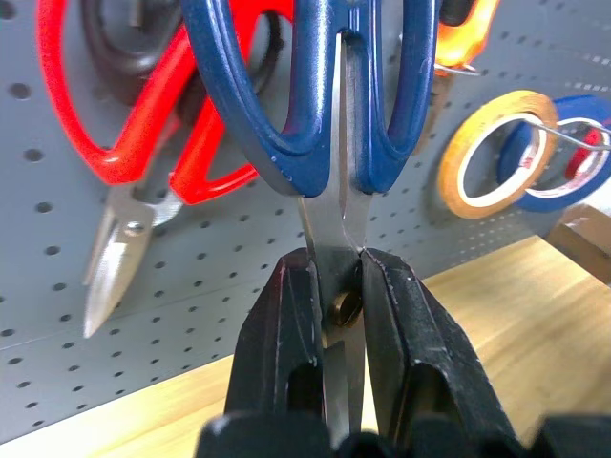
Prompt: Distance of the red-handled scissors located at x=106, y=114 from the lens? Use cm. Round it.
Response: Estimated at 14 cm.

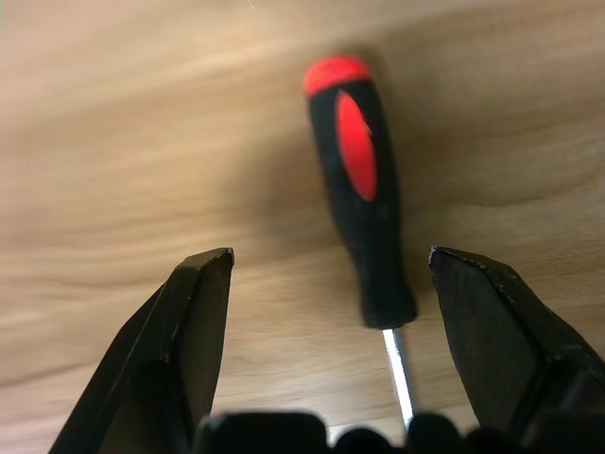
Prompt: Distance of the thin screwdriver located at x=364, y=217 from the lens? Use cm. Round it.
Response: Estimated at 12 cm.

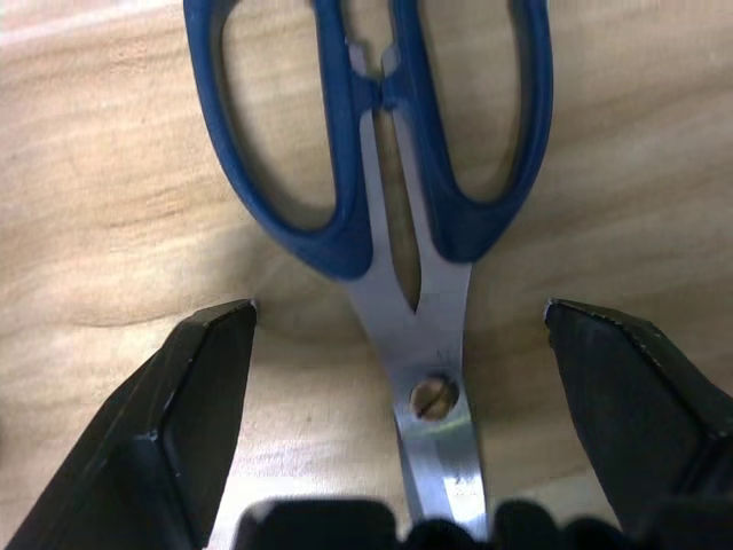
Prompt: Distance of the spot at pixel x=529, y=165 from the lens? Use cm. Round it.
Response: Estimated at 10 cm.

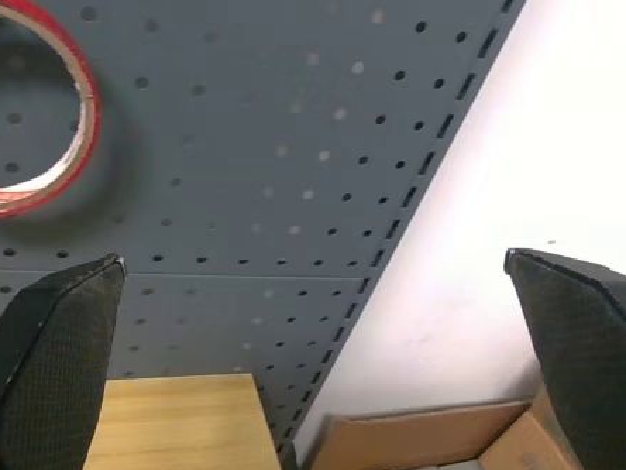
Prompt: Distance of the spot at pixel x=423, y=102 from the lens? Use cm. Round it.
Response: Estimated at 26 cm.

